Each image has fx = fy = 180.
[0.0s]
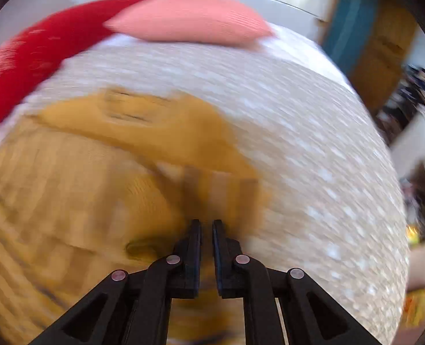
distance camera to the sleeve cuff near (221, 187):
6.2 inches
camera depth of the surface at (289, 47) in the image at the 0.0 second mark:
20.5 inches
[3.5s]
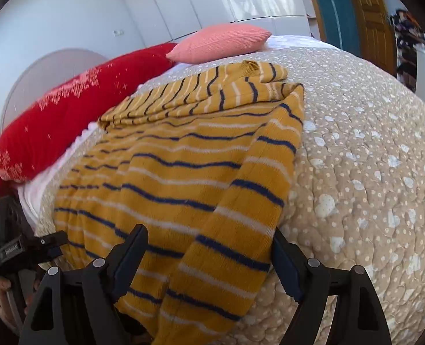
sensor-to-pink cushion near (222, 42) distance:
20.8 inches
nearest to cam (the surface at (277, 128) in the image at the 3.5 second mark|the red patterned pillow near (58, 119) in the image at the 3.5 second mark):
The surface at (277, 128) in the image at the 3.5 second mark
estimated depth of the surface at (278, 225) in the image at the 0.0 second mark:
6.3 inches
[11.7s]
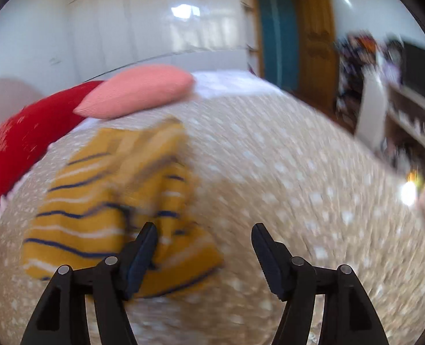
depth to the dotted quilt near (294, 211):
7.5 inches
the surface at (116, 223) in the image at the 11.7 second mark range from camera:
5.1 inches
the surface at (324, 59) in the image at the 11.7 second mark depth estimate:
67.0 inches
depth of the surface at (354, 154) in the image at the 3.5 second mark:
4.8 inches
